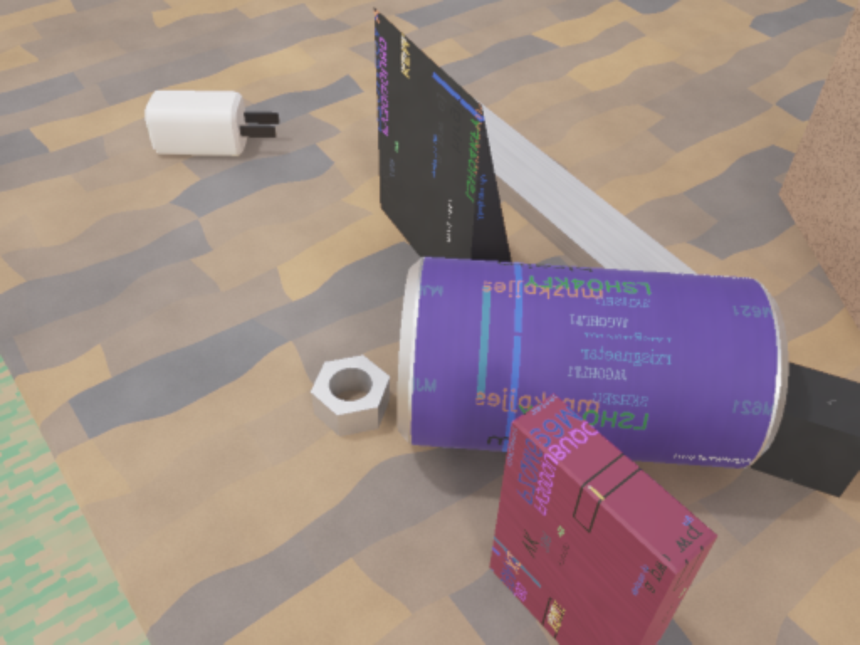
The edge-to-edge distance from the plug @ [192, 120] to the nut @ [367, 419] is 0.160 m.
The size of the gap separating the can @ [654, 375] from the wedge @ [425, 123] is 0.019 m.
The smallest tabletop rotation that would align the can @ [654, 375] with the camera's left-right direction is 4 degrees.
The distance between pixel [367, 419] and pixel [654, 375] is 0.105 m.
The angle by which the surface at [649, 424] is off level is 76 degrees.
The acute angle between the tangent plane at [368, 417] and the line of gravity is 1 degree.
